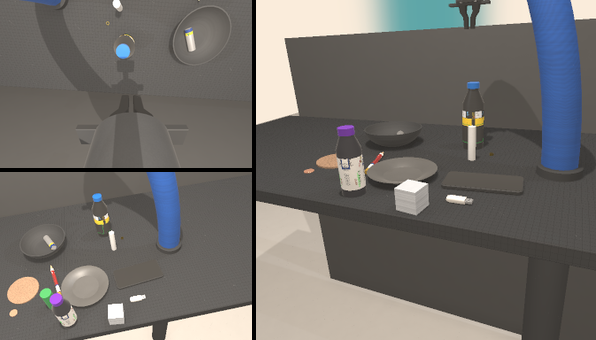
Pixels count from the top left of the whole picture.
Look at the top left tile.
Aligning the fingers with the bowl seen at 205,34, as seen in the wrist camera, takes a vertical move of 0.052 metres up.
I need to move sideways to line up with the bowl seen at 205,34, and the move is 0.241 metres right.
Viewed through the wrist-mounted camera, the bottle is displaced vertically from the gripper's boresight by 0.041 metres up.
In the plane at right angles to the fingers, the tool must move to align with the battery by 0.186 metres right and 0.039 metres up.
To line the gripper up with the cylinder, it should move 0.033 metres left and 0.122 metres up.
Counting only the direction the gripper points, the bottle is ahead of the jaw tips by 0.125 metres.
